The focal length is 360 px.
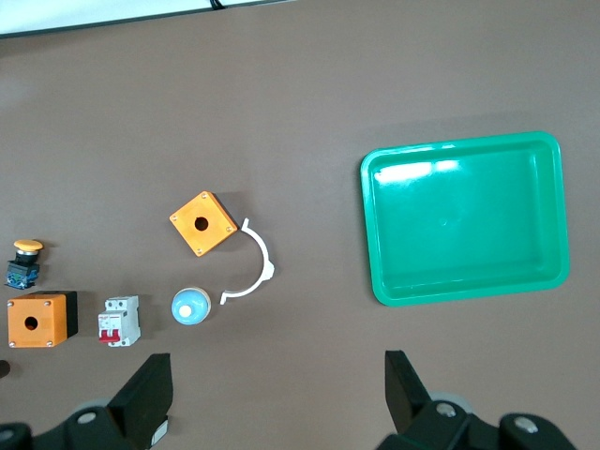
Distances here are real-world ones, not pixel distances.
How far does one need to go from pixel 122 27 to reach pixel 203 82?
16.7 centimetres

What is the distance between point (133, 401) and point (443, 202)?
59.8 cm

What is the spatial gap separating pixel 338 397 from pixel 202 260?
1.115 ft

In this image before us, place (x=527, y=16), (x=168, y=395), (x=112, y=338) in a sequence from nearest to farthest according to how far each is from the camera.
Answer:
1. (x=168, y=395)
2. (x=112, y=338)
3. (x=527, y=16)

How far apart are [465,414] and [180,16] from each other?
70.1cm

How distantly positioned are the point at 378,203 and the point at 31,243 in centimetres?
59.4

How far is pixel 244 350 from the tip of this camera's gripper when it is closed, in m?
0.505

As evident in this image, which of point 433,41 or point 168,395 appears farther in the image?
point 433,41

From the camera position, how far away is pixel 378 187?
2.046ft

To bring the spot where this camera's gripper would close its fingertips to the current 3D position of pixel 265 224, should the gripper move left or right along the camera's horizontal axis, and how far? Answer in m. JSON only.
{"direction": "left", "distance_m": 0.052}

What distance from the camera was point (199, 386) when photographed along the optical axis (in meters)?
0.638

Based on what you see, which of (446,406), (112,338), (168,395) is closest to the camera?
(446,406)

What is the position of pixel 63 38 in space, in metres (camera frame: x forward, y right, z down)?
(0.612, -0.407, -0.320)

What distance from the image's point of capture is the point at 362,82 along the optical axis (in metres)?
0.615

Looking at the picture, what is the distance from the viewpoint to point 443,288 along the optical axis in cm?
61.8

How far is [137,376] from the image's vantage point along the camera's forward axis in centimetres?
12.8

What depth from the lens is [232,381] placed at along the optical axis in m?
0.638

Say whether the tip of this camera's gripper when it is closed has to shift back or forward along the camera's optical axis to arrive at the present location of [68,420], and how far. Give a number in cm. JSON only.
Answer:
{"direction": "back", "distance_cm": 6.0}

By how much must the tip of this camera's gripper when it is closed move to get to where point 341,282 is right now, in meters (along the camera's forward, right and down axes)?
(0.466, 0.079, 0.038)

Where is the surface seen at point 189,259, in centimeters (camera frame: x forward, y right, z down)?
(62.9, -19.5, 5.7)

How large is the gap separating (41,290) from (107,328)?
0.170 meters

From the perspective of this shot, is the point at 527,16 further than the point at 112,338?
Yes

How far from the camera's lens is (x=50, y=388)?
0.639 m

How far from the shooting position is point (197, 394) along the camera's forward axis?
639mm

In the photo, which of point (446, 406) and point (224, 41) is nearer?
point (446, 406)

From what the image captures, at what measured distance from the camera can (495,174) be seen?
622mm

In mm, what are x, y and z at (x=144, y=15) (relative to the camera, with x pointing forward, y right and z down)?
(604, -265, -355)
